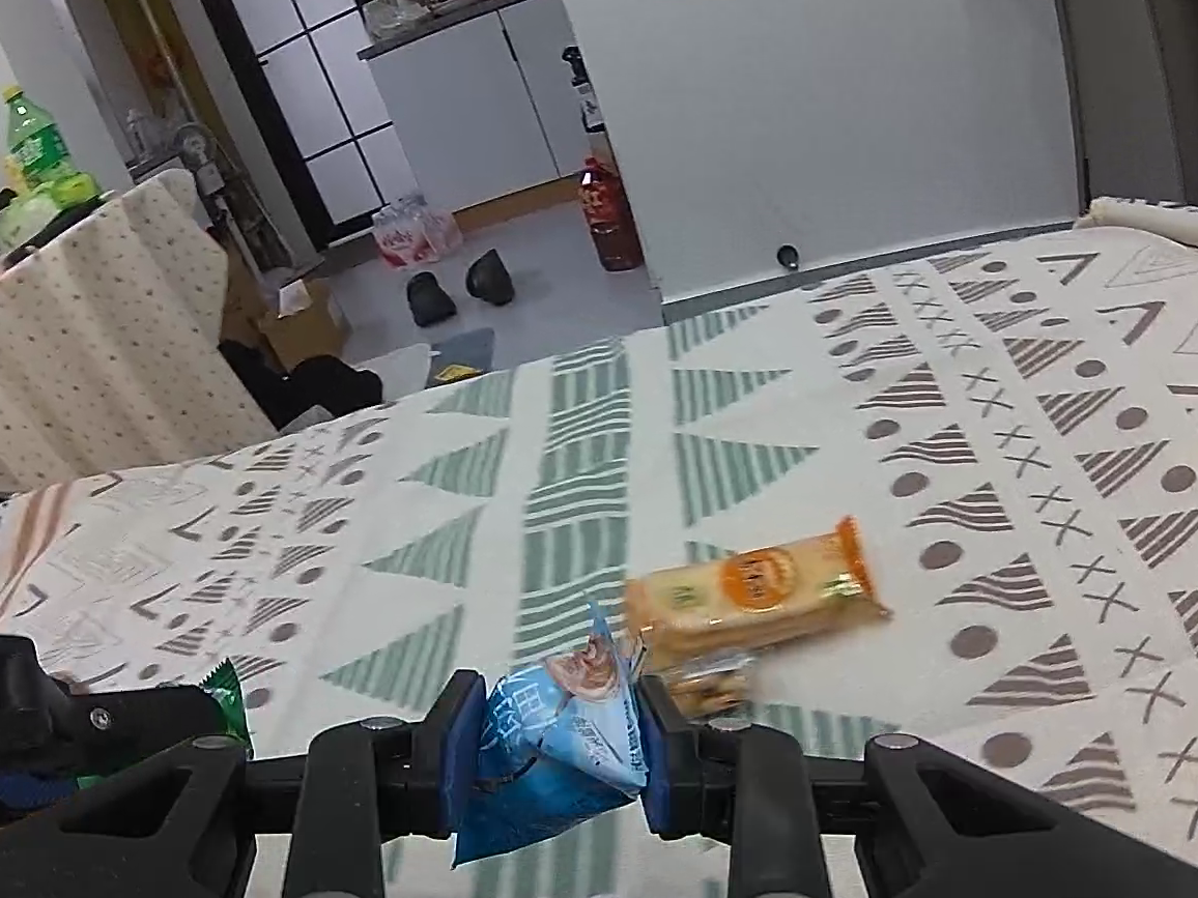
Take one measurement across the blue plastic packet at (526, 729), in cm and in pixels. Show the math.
True size ≈ 2.8 cm
Endpoints: (503, 677), (570, 827)
Apparent size = √((570 − 503)² + (827 − 677)²) = 164 px
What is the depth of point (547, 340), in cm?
169.2
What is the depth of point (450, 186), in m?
2.55
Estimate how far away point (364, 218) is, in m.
3.13
